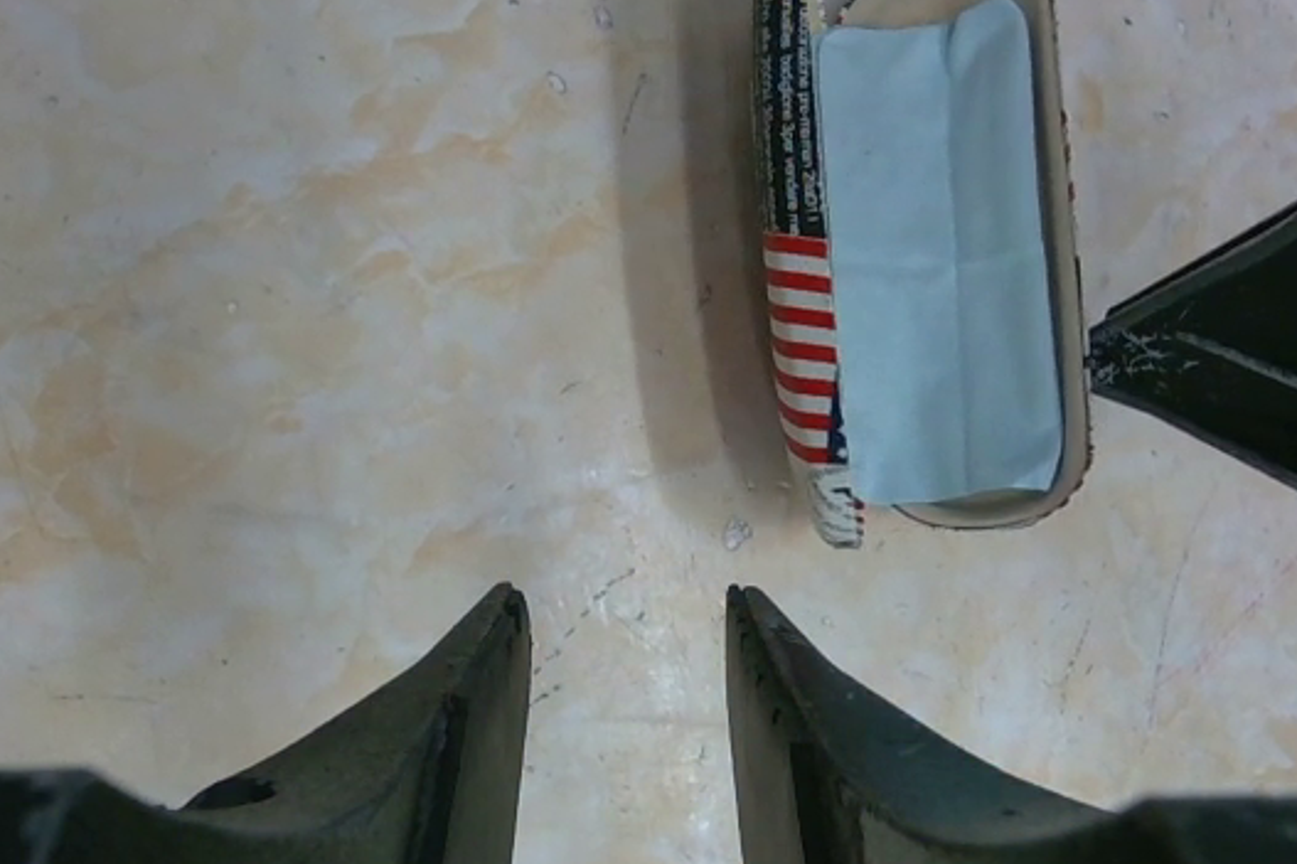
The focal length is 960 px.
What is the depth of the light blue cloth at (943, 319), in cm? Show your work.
Actual size: about 13.5 cm
Edge pixels: (918, 27), (959, 496)
Apparent size = sqrt((959 - 918)^2 + (496 - 27)^2) = 471 px
Distance = focal length * actual size / apparent size = 960 * 13.5 / 471 = 27.5 cm
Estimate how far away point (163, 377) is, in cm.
21.5
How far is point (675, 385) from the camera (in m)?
0.262
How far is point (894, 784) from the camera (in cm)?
7.6
